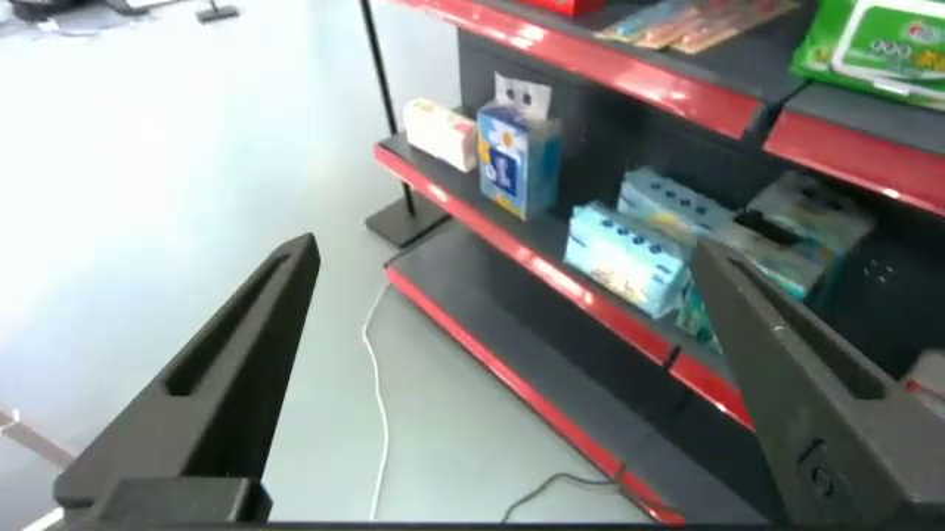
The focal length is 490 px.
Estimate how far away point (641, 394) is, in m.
1.18
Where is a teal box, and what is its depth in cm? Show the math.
Position in the image: (520, 140)
Edges: (519, 111), (519, 216)
Size in the image = 216 − 111 = 105 px
Real size ≈ 21.8 cm
Depth = focal length × real size / size in the image = 490 × 21.8 / 105 = 101.7 cm
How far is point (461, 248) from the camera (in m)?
1.67
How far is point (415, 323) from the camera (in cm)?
160.9
